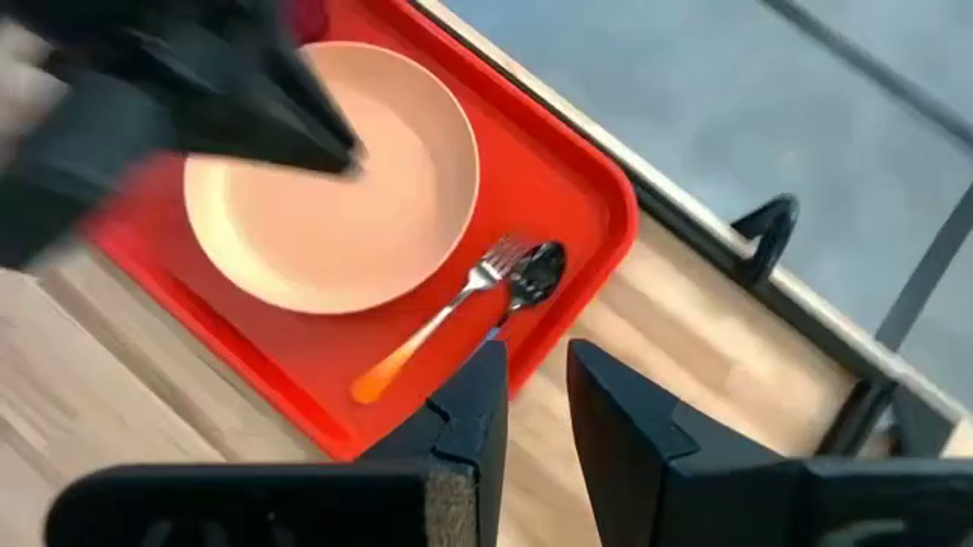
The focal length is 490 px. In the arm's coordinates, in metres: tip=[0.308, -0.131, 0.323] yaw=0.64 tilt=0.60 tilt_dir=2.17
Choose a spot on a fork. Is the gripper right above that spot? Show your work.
Fork: pixel (402, 356)
Spot straight below the gripper: (496, 388)
Offset right in the picture ≈ -0.082 m
Offset up in the picture ≈ 0.027 m
Picture right, in the arm's axes = (cos(yaw), sin(yaw)) = (cos(0.64), sin(0.64)) = (0.802, 0.597)
Picture up, in the arm's axes = (-sin(yaw), cos(yaw)) = (-0.597, 0.802)
Move = offset right × picture right + offset up × picture up = -0.082 × (0.802, 0.597) + 0.027 × (-0.597, 0.802) = (-0.082, -0.027) m
Goal = tip + move = (0.308, -0.131) + (-0.082, -0.027) = (0.226, -0.158) m
Length of the move = √((-0.082)² + (-0.027)²) = 0.086 m
Lined up (within 0.02 m)? 0.086 ≥ 0.02, so no
